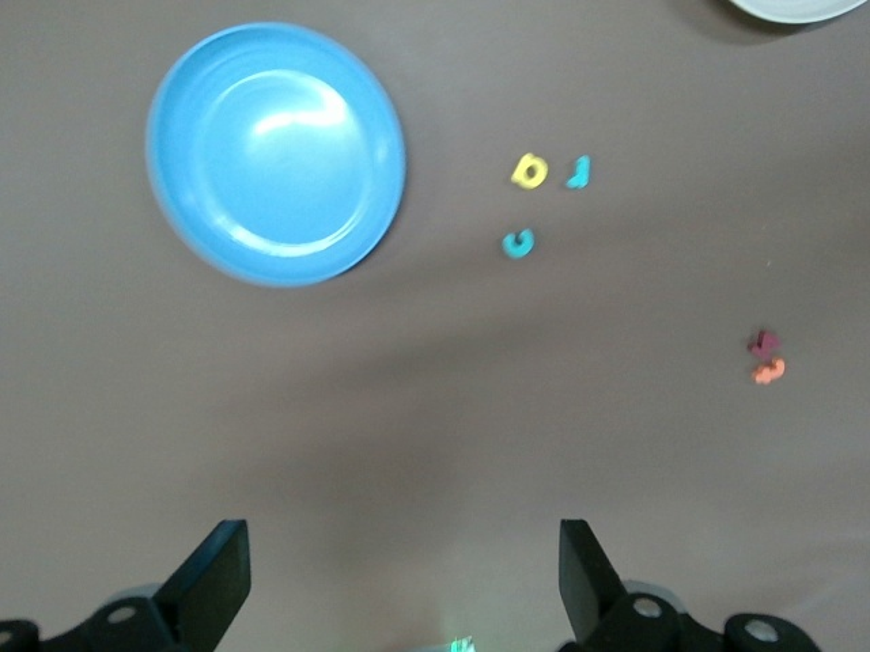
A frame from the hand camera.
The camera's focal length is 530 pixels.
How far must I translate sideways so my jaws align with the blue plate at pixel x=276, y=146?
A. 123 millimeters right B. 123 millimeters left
B
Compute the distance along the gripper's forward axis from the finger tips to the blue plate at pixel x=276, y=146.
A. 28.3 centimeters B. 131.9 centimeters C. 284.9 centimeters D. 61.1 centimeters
A
